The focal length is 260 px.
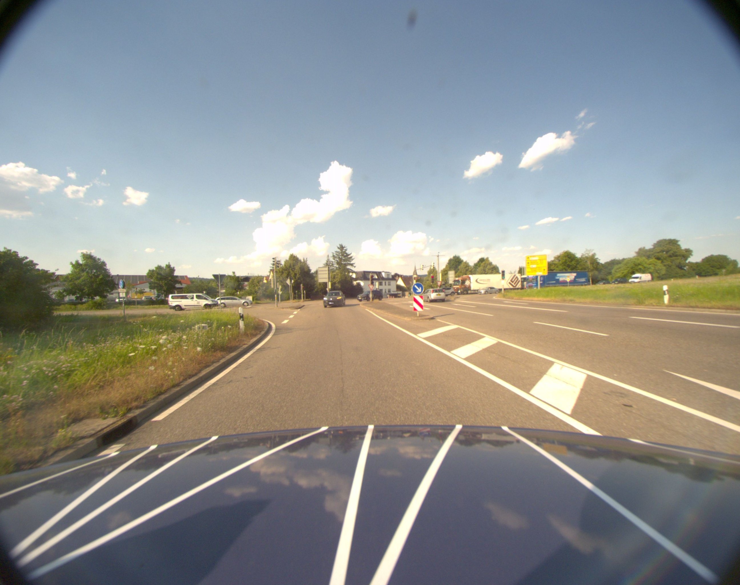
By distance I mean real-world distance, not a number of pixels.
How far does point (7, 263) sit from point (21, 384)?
13.2 metres

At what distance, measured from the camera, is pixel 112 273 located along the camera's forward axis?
47.1 metres

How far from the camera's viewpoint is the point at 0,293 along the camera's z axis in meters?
10.3

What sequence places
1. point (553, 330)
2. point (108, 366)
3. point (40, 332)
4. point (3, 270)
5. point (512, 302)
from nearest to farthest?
point (108, 366) → point (553, 330) → point (3, 270) → point (40, 332) → point (512, 302)

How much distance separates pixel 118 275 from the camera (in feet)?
158

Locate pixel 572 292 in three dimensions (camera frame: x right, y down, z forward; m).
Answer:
(17.92, -0.29, 23.12)

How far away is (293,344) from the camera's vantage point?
8.64 m

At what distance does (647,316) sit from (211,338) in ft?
56.6

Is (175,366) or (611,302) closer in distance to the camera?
(175,366)

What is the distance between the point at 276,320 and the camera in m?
16.7

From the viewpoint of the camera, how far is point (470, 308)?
1882 cm

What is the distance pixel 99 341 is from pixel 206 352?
4.61m

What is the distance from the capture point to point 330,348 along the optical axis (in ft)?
25.2

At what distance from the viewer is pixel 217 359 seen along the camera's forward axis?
621cm

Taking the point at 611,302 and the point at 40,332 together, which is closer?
the point at 40,332

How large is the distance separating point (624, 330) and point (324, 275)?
4364 centimetres

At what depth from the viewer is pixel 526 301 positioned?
23.3 meters

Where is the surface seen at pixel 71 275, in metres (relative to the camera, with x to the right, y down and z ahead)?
(-50.77, -3.29, 43.93)

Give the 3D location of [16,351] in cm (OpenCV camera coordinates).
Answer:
(-789, 125, 578)

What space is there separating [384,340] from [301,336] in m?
3.48

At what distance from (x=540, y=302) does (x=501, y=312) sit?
8380mm

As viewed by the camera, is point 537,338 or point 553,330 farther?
point 553,330

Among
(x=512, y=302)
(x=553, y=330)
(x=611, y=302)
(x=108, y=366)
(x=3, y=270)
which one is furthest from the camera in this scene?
(x=512, y=302)
